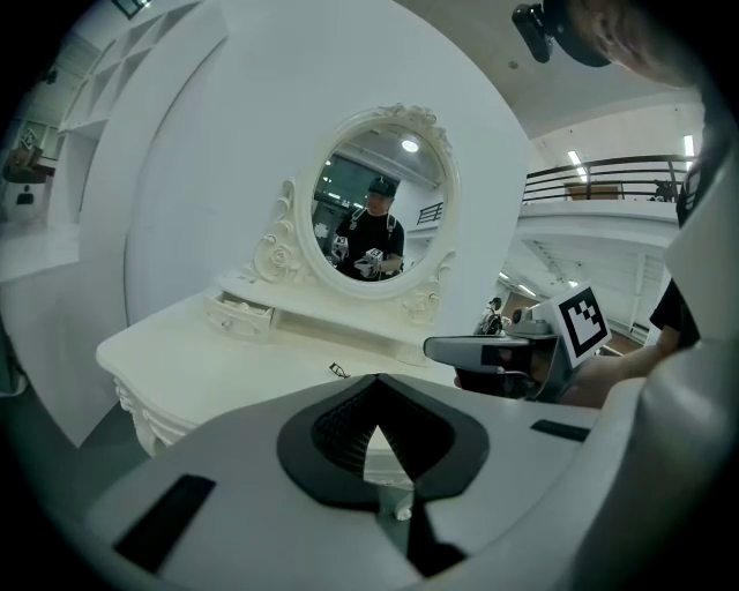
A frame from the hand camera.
Query: Depth estimate for the spot at (341, 229), please.
Result: About 21.5 inches
Query: Distance between the spot at (256, 249) and the spot at (228, 399) please
Result: About 16.7 inches
Query: What is the Euclidean distance between the spot at (427, 365) and the spot at (340, 226)?
Result: About 22.0 inches
Query: Going by depth from the camera, is the spot at (382, 376) the nearer one relative to the spot at (468, 256)?
Result: Yes
Query: Work out whether the spot at (228, 399) or the spot at (427, 365) is the more distant one.
Result: The spot at (427, 365)
Query: distance camera the spot at (256, 249)
Result: About 18.8 inches
